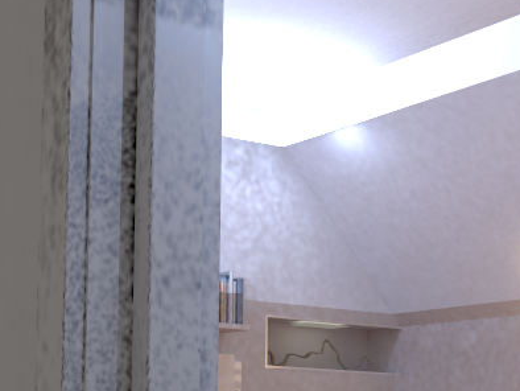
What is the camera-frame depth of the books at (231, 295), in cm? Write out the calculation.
Edge pixels: (232, 272), (230, 324)
True size across the view ≈ 28.1 cm
Size in pixels = √((232 − 230)² + (324 − 272)²) = 52 px
Focal length ≈ 1170 px
Depth = focal length × true size / size in pixels = 1170 × 28.1 / 52 = 632.2 cm
